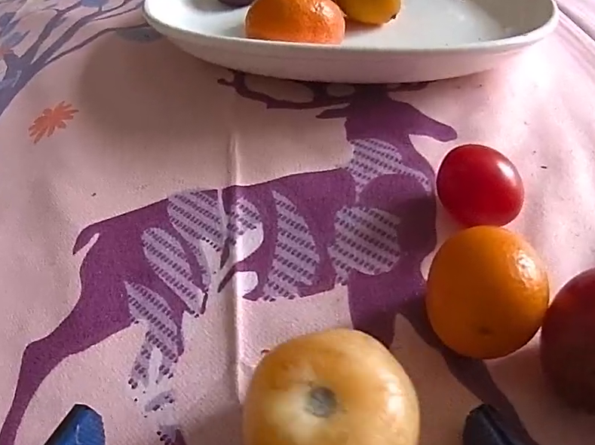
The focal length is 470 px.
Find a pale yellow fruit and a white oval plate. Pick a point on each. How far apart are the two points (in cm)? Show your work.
Pale yellow fruit: at (330, 419), depth ≈ 9.2 cm
White oval plate: at (477, 23), depth ≈ 24.0 cm
Gap in the image plane ≈ 22.3 cm
Depth gap = 24.0 − 9.2 = 14.8 cm
Straight-line distance = √(gap in the image plane² + depth gap²) = √(22.3² + 14.8²) = 26.8 cm
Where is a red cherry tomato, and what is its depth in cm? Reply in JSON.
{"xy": [479, 185], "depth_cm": 14.0}
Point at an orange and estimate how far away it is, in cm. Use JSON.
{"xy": [486, 291], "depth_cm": 10.7}
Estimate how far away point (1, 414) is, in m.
0.132
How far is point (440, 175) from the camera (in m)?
0.150
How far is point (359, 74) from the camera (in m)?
0.182
